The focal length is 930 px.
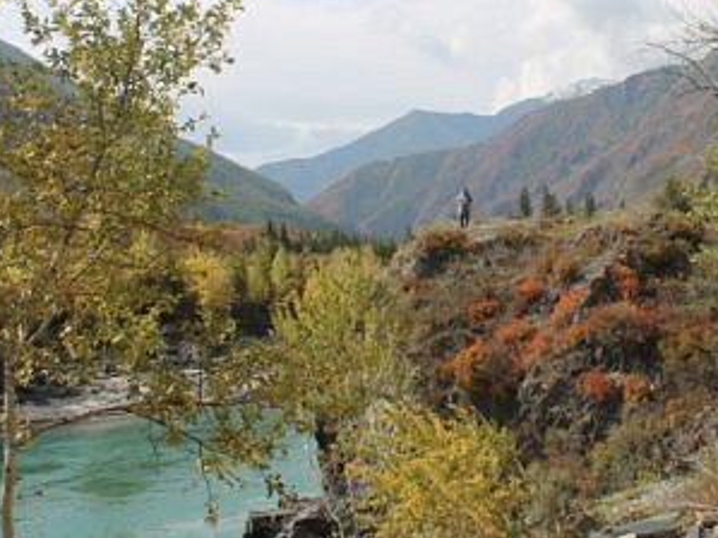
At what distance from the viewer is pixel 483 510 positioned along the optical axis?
15.4 metres

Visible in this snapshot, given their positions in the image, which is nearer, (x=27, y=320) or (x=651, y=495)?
(x=27, y=320)

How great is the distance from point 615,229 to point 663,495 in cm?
1575

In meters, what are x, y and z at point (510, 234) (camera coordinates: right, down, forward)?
(5.80, -1.31, 35.36)

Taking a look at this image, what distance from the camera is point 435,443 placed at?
55.0 feet

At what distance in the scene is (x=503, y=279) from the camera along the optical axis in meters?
33.1

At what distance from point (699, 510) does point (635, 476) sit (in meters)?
11.2

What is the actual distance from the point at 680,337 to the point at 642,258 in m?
4.50

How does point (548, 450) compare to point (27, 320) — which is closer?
point (27, 320)

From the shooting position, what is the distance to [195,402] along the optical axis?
9.58m

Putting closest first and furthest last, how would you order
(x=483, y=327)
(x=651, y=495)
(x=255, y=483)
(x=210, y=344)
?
(x=210, y=344)
(x=651, y=495)
(x=483, y=327)
(x=255, y=483)

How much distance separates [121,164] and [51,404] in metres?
62.2

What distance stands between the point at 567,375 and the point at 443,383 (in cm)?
405

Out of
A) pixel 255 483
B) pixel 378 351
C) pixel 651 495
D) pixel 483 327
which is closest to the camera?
pixel 651 495

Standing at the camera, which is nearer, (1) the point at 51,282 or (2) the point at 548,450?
(1) the point at 51,282

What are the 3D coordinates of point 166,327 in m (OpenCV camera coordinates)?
(-1.92, 0.58, 10.20)

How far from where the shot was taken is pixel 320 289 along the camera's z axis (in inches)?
1043

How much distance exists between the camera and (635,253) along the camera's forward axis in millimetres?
31360

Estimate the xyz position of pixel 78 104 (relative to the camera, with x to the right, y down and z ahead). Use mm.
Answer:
(-2819, -1706, 10055)

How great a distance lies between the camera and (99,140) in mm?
9846

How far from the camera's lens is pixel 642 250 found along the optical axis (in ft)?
103

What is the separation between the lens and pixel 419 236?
36.0 meters

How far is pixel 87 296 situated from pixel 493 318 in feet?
75.5
